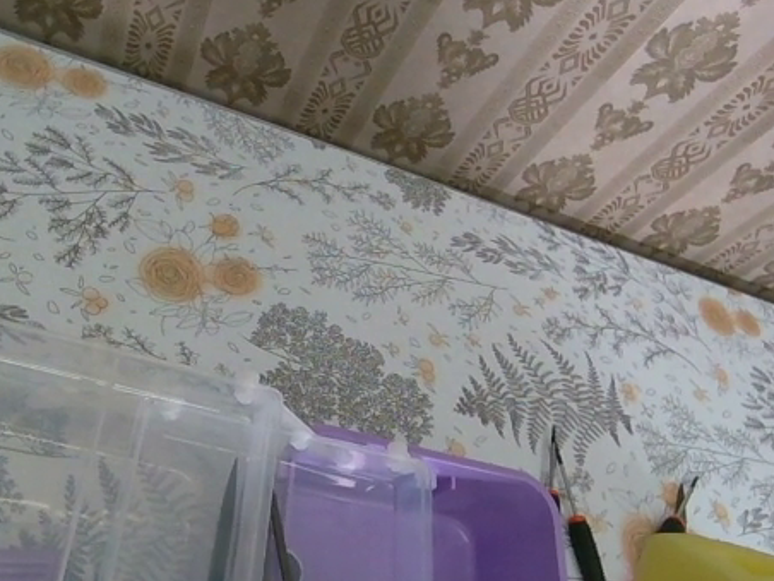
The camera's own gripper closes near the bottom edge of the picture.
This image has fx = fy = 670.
<question>I need to line up with the orange-handled screwdriver at 593,578. How far sideways? In m, please.</question>
<answer>My estimate is 0.187 meters right.</answer>
<question>Need the left-right offset of the case at 490,552 wrt the fingertips. In m, please.</question>
<answer>It comes to 0.112 meters right.</answer>
<question>Estimate how far the lid at 62,501 sits to the left or right of the gripper tips. In m, please.</question>
<answer>Something like 0.116 meters left.</answer>
<question>In the camera's picture, would you move the gripper up or down to point at the orange-handled screwdriver at 593,578?</question>
<answer>Needs to go down.</answer>
